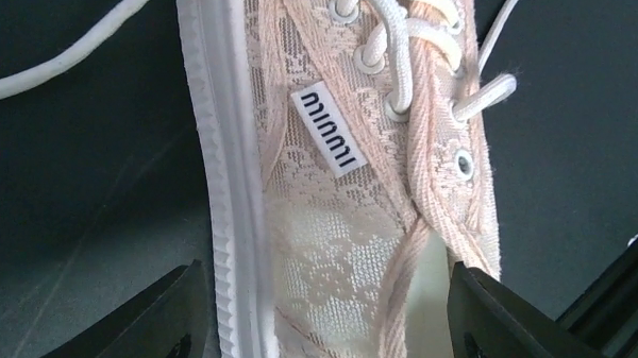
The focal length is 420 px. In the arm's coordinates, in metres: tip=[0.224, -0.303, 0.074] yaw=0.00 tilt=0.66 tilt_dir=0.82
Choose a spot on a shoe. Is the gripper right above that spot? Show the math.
Shoe: pixel (336, 236)
Where the gripper would land: (305, 274)
Gap right in the image ≈ 0.007 m
Gap up in the image ≈ 0.010 m
Image right, in the arm's axes = (cos(yaw), sin(yaw)) = (cos(0.00), sin(0.00)) = (1.000, 0.000)
Image up, in the arm's axes = (-sin(yaw), cos(yaw)) = (0.000, 1.000)
Move = gap right × image right + gap up × image up = 0.007 × (1.000, 0.000) + 0.010 × (0.000, 1.000) = (0.007, 0.010) m
New position = tip + move = (0.224, -0.303) + (0.007, 0.010) = (0.231, -0.293) m
Distance to move = √(0.007² + 0.010²) = 0.012 m
Lined up (within 0.02 m)? 0.012 < 0.02, so yes
